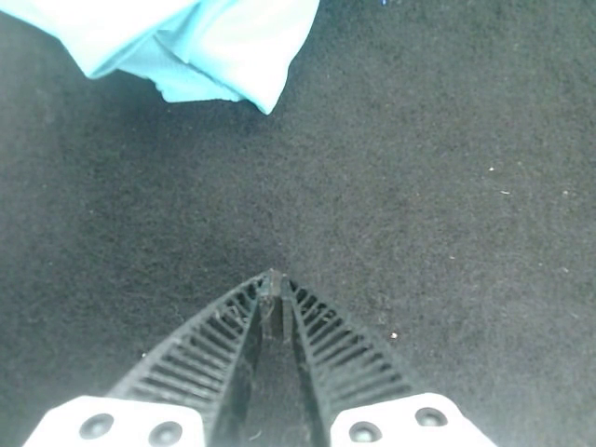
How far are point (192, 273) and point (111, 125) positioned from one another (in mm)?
64

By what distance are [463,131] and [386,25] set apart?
0.049 metres

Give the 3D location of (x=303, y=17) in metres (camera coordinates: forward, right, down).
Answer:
(0.155, 0.004, -0.073)

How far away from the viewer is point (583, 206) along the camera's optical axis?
5.76 inches

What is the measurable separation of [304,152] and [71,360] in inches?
4.37

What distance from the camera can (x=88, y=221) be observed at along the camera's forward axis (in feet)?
0.511

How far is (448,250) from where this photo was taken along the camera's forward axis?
5.80 inches

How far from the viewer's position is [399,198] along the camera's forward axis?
0.494 ft

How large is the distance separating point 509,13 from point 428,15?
3.0cm

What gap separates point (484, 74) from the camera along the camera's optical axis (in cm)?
15.5

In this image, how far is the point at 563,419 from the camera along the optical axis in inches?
5.41

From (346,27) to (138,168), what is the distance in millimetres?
94

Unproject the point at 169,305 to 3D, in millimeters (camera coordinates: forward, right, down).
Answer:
(150, -44, 31)

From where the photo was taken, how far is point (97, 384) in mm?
148

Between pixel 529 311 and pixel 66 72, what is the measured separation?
190mm

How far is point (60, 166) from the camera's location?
15.9cm

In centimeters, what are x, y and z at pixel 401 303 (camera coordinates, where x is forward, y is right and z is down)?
(14.6, 3.7, 2.9)

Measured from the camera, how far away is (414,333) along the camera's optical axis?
0.144 meters
